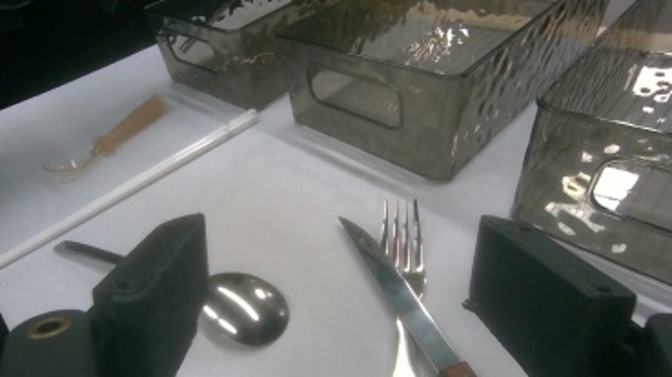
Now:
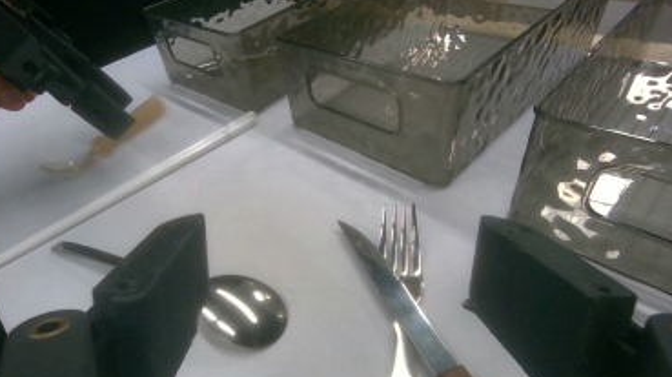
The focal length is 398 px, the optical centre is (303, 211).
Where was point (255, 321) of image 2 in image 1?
[257, 319]
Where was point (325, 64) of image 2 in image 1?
[325, 60]
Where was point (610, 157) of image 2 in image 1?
[616, 149]
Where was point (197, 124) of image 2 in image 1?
[198, 123]
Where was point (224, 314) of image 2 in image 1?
[226, 312]
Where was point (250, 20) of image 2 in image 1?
[251, 17]
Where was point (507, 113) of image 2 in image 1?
[510, 107]
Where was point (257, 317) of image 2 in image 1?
[259, 315]
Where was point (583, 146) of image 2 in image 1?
[588, 138]
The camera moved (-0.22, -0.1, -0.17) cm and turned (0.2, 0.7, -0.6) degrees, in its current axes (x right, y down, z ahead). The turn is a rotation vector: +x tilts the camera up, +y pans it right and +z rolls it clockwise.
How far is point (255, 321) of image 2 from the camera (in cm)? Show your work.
Same point in image 1: (257, 319)
Lens distortion: small
Without the rotation = (257, 319) rotated by (-0.2, -0.7, 0.6) degrees = (251, 320)
Shift in x = 251 - 255 = -4 px, too small to triangulate
Depth ~ 20.6 cm
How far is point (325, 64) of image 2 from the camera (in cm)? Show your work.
Same point in image 1: (325, 60)
Lens distortion: small
Without the rotation = (325, 60) rotated by (-0.2, -0.7, 0.6) degrees = (322, 62)
Shift in x = 322 - 325 = -3 px, too small to triangulate
Depth ~ 27.2 cm
